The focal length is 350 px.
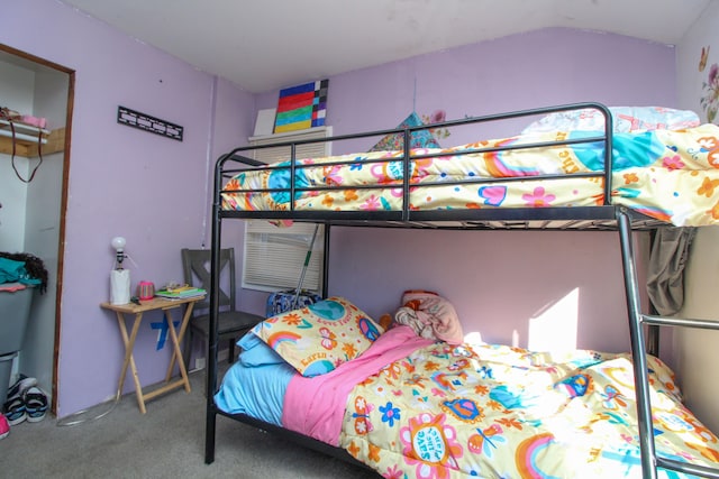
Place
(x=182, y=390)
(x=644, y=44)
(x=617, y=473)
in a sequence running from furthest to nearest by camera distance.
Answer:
(x=182, y=390) > (x=644, y=44) > (x=617, y=473)

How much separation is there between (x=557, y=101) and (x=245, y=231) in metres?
2.80

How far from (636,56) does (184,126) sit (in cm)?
318

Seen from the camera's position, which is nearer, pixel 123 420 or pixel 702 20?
pixel 702 20

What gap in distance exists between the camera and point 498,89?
241 centimetres

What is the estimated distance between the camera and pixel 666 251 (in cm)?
179

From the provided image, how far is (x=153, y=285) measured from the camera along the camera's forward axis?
253 cm

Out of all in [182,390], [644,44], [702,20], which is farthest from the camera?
[182,390]

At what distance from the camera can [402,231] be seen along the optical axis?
2.72m

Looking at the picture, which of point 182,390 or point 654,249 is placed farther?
point 182,390

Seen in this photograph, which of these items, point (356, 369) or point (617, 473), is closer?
point (617, 473)

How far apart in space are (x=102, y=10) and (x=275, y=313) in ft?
7.80

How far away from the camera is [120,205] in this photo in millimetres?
2494

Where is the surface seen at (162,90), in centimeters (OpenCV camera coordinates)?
(-152, -115, 271)

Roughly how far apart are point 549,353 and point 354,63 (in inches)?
99.0

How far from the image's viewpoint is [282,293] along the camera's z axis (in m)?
3.00

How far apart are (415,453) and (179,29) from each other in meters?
2.88

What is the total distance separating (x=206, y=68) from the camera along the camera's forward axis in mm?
2996

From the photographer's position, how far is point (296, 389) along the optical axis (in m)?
1.62

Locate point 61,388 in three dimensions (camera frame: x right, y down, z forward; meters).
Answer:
(-1.87, 0.94, 2.21)

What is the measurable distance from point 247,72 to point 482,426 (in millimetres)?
3106

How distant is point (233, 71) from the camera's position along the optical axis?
9.96 ft

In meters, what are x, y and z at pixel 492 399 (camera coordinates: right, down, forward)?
(0.60, 0.72, 1.59)
